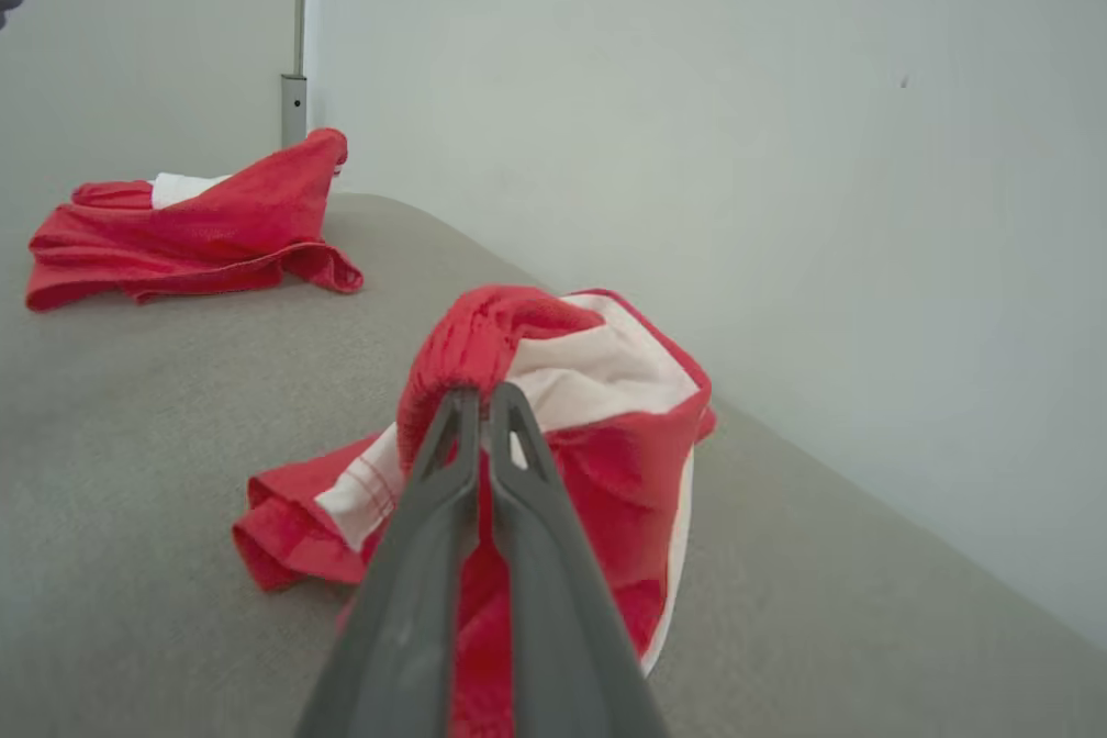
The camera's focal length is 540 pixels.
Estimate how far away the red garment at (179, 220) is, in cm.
36.3
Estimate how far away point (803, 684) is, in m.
0.219
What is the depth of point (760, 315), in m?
0.523
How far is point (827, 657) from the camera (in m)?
0.232
